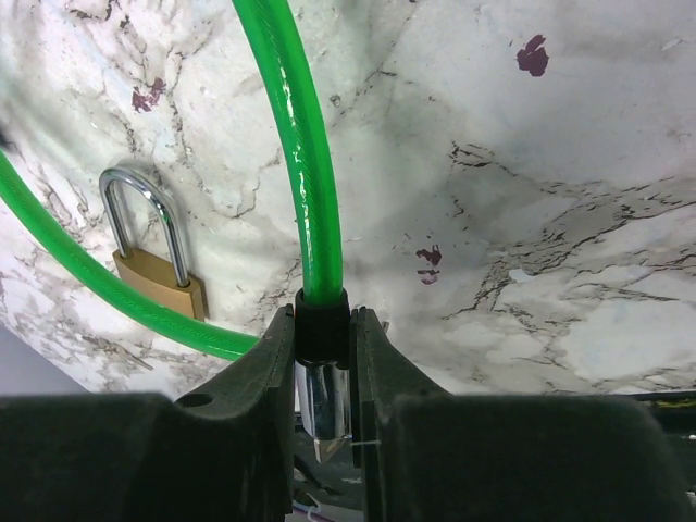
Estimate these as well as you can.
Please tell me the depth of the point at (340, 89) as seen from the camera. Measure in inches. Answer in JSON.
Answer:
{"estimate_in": 5}
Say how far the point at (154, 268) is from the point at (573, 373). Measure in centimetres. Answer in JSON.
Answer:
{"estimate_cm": 23}
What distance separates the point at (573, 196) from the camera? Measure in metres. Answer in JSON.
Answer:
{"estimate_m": 0.13}
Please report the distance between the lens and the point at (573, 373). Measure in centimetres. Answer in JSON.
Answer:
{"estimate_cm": 18}
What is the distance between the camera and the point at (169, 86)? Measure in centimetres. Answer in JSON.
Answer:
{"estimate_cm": 16}
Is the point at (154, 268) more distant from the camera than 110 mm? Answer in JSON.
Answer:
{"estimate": true}
